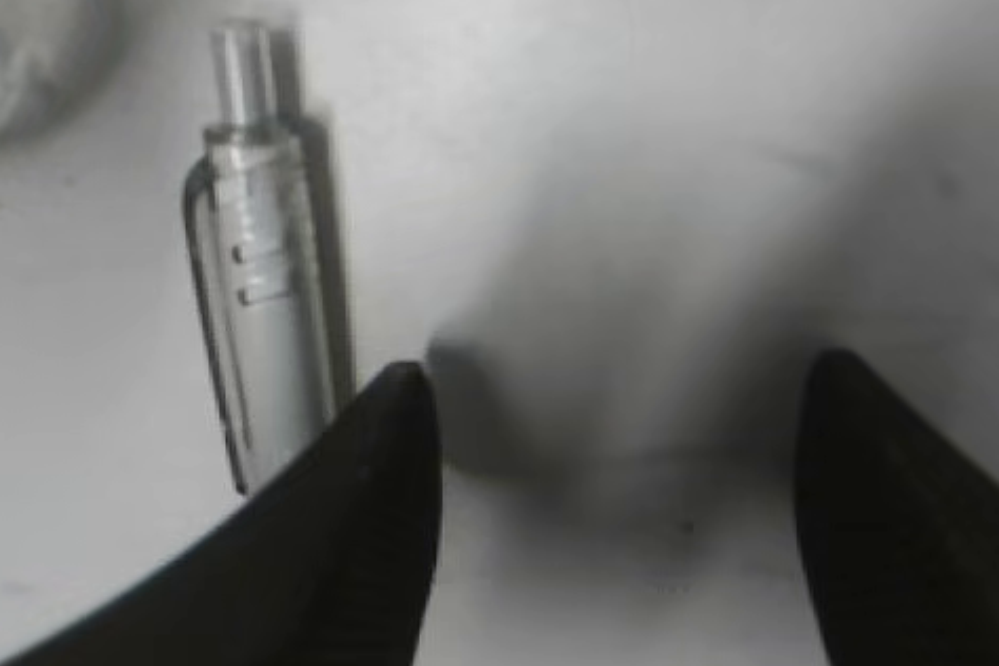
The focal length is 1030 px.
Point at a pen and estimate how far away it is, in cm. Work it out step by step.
Position in the image: (249, 199)
Opposite edges: (192, 262), (317, 244)
Size in the image = √((317 − 192)² + (262 − 244)²) = 126 px
Actual size ≈ 1.4 cm
Distance from the camera = focal length × actual size ÷ size in the image = 1030 × 1.4 ÷ 126 = 11.4 cm
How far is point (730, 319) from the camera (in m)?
0.113
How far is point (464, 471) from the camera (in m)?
0.124
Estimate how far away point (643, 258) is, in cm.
11.2
